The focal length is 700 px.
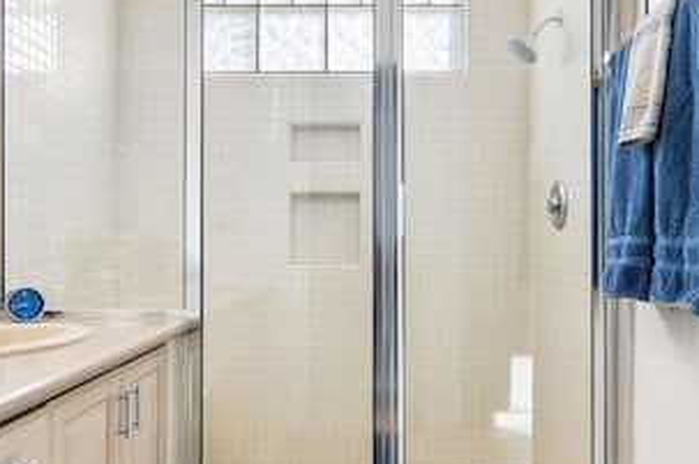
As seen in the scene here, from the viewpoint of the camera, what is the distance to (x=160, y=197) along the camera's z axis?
236 centimetres

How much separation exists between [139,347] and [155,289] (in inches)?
25.0

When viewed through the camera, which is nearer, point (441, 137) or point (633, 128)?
point (633, 128)

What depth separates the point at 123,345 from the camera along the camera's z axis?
1669 mm

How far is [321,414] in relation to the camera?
266 centimetres

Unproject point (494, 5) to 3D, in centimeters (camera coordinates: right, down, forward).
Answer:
(53, -81, 255)

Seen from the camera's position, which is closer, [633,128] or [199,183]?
[633,128]

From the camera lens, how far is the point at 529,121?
8.33 feet

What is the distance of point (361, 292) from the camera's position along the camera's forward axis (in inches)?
102

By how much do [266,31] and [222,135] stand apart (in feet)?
1.59

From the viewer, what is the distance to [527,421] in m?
2.54

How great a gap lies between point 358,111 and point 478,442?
4.24 ft

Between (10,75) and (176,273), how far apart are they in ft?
2.68

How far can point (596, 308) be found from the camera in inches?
88.5

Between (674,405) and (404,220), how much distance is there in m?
1.02

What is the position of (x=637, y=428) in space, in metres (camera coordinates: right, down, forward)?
(0.83, 0.56, 2.00)

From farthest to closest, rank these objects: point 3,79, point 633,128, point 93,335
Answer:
point 3,79, point 93,335, point 633,128

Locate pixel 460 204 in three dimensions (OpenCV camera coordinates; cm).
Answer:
(39, -10, 249)

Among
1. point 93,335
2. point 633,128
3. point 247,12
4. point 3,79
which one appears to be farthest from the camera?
point 247,12

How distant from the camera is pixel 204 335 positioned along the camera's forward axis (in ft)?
7.83

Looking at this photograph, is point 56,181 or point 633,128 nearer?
point 633,128

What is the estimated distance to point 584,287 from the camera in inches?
90.4

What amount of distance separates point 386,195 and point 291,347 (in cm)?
75
